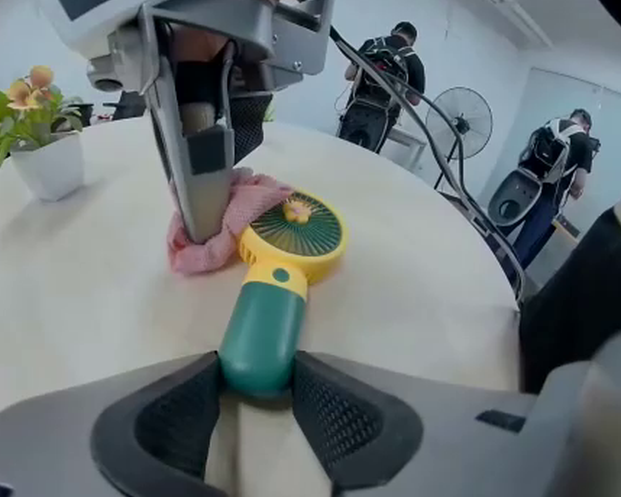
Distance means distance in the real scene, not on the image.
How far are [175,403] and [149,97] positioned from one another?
0.455ft

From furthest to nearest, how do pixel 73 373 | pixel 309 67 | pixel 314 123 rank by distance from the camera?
pixel 314 123 → pixel 309 67 → pixel 73 373

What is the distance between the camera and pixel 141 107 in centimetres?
141.2

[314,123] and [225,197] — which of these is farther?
[314,123]

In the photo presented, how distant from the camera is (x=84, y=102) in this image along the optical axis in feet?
5.045

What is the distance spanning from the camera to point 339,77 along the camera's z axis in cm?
222.4

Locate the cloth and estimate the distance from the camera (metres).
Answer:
(212, 242), 0.138 metres

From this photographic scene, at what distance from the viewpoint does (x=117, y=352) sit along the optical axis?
8.5 cm

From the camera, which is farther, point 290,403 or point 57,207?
point 57,207

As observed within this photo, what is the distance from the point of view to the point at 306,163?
0.388 m

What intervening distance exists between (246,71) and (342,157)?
399mm

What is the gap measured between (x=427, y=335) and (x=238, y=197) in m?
0.176

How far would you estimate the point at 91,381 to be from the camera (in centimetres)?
6.7

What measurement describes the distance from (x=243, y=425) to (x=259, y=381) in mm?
24

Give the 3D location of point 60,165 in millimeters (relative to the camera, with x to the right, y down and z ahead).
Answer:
(-267, -95, 133)

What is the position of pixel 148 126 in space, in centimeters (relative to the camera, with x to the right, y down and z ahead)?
(-40.6, -32.8, 42.6)

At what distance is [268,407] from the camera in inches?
3.79

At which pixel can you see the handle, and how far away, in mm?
[264,332], 99 mm

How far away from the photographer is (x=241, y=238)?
14.1 cm
